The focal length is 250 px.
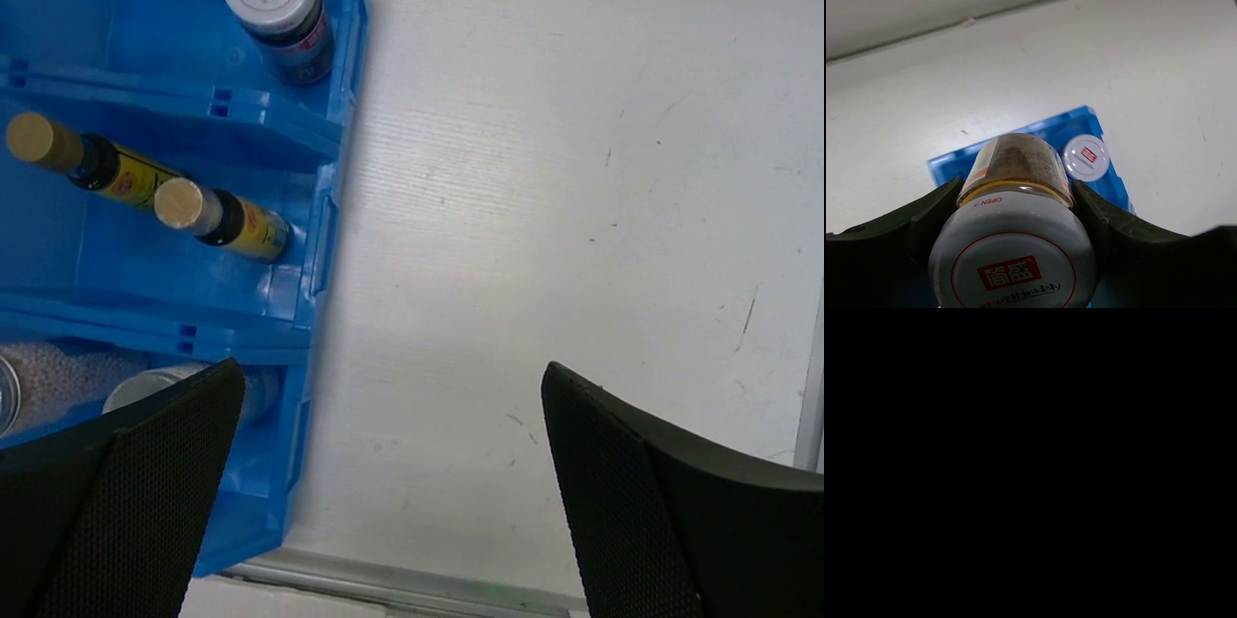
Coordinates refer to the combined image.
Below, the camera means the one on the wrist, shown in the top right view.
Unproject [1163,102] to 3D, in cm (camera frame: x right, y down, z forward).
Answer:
(24.9, -9.7, 45.5)

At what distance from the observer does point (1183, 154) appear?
0.449m

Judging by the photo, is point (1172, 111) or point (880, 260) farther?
point (1172, 111)

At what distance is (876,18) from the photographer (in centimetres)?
34.5

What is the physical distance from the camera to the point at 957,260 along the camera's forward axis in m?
0.082

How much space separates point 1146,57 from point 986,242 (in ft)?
1.616

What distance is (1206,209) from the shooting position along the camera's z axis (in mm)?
444

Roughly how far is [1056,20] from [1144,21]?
0.171 m

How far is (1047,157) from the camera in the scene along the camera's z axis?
128 millimetres

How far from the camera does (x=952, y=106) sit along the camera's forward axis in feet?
1.325

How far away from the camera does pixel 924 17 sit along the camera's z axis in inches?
14.82

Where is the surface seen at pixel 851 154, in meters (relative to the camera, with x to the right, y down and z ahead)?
(-0.264, -0.002, 0.377)

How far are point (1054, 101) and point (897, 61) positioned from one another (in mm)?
260

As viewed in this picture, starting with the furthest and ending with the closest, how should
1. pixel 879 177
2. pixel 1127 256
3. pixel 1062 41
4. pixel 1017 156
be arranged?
pixel 1062 41 > pixel 879 177 > pixel 1017 156 > pixel 1127 256

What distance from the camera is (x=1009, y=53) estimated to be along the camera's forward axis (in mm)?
426

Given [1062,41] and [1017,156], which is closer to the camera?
[1017,156]

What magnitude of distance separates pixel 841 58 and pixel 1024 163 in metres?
0.431
